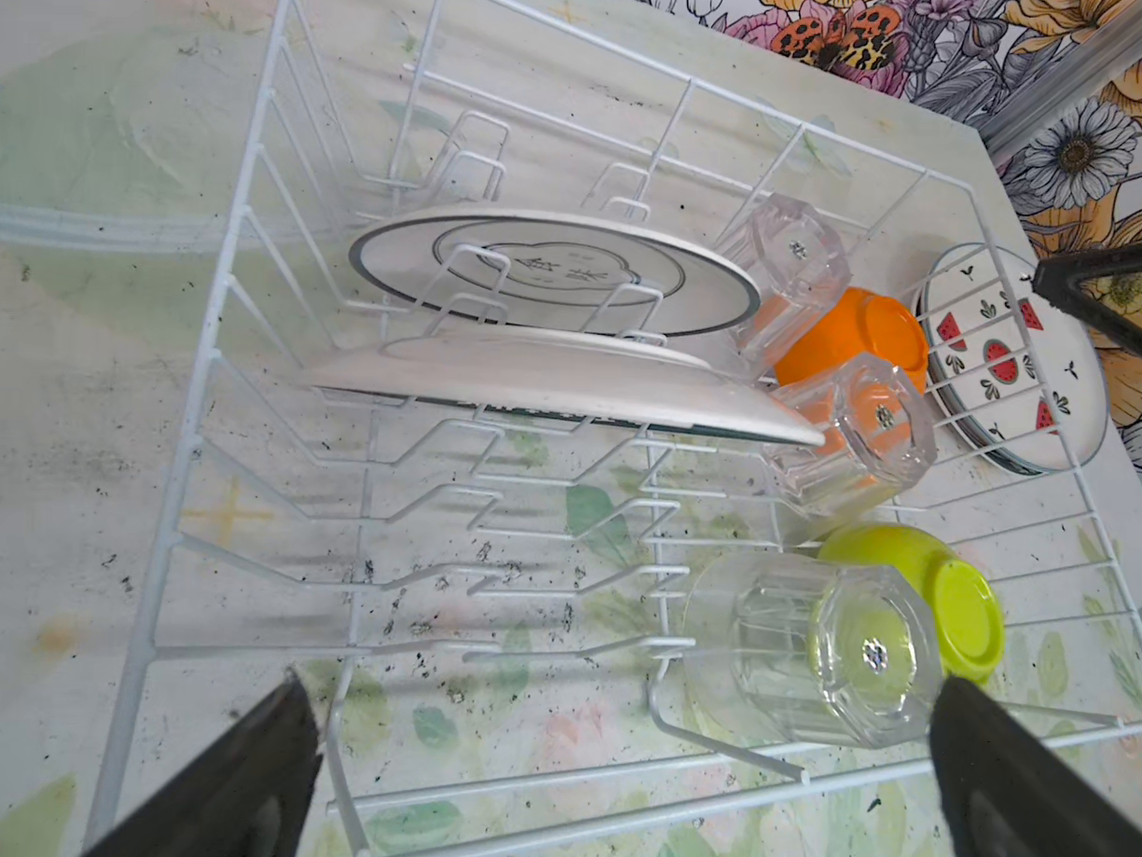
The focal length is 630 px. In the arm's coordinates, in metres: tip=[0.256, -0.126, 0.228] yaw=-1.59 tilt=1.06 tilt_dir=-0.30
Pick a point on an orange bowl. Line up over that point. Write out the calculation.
Orange bowl: pixel (870, 323)
Where the gripper would land: (390, 748)
Gap right in the picture ≈ 0.239 m
Gap up in the picture ≈ 0.215 m
Picture right, in the arm's axes = (cos(yaw), sin(yaw)) = (cos(-1.59), sin(-1.59)) = (-0.019, -1.000)
Picture up, in the arm's axes = (-sin(yaw), cos(yaw)) = (1.000, -0.019)
Move = gap right · picture right + gap up · picture up = 0.239 · (-0.019, -1.000) + 0.215 · (1.000, -0.019) = (0.210, -0.243) m
Target = tip + move = (0.256, -0.126) + (0.210, -0.243) = (0.466, -0.369) m
Length of the move = √(0.210² + (-0.243)²) = 0.321 m
Lined up before moving (within 0.02 m)? 0.321 ≥ 0.02, so no
